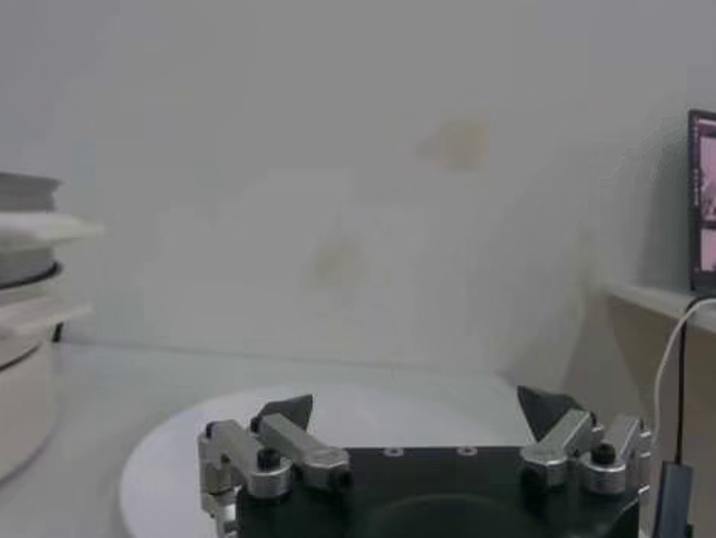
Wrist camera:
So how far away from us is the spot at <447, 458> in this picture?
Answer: It's about 16.1 centimeters away.
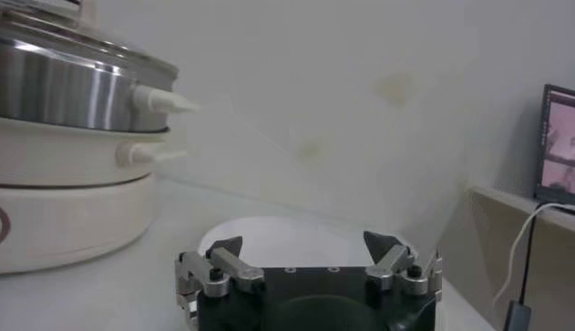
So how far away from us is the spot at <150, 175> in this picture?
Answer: It's about 39.9 centimeters away.
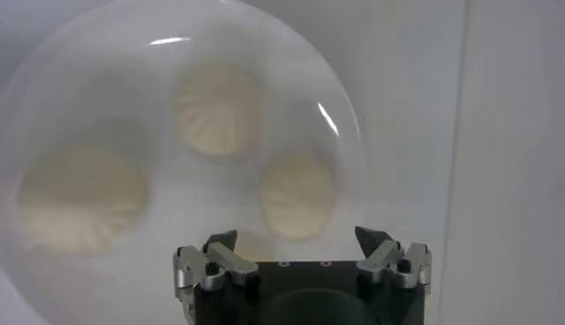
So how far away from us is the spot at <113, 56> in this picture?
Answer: It's about 22.8 centimeters away.
